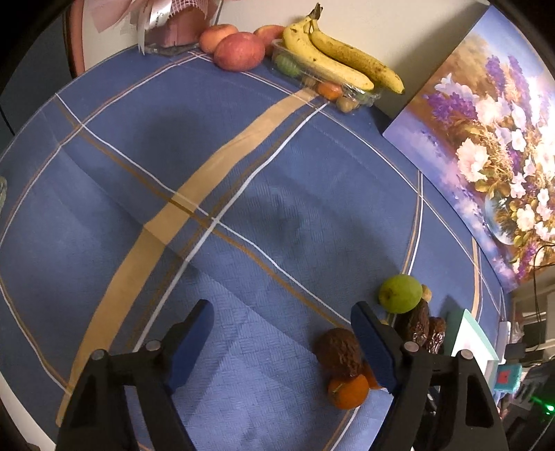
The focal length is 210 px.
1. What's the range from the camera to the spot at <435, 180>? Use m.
0.297 m
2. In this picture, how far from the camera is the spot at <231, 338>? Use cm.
14.4 cm
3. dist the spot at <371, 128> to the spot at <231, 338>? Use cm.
35.2 cm
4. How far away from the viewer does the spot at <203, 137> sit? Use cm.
18.7 cm
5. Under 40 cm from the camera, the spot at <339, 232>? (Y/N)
Y
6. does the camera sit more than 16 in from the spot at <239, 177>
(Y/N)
N
